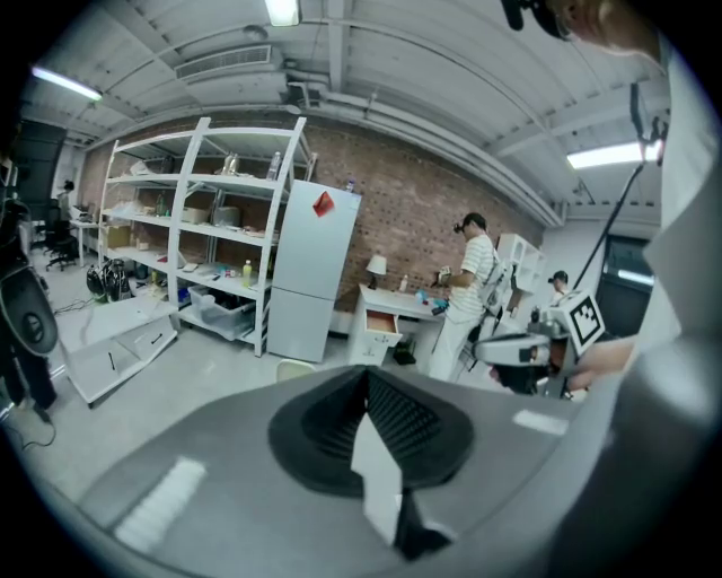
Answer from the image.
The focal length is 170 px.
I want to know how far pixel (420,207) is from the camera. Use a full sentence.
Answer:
The camera sees pixel (420,207) at a depth of 1.93 m.
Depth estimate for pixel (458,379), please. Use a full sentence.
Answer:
The range from the camera to pixel (458,379) is 1.80 m.
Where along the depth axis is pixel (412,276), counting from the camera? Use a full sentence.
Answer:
Looking through the camera, pixel (412,276) is about 2.12 m away.
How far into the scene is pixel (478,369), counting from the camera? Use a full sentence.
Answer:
The distance between the lens and pixel (478,369) is 2.02 m.
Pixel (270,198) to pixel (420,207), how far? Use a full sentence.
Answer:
The real-world distance between pixel (270,198) and pixel (420,207) is approximately 1.73 m.
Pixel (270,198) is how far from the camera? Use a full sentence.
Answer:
In this image, the depth of pixel (270,198) is roughly 1.58 m.
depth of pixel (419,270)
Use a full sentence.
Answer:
Pixel (419,270) sits 2.12 m from the camera.
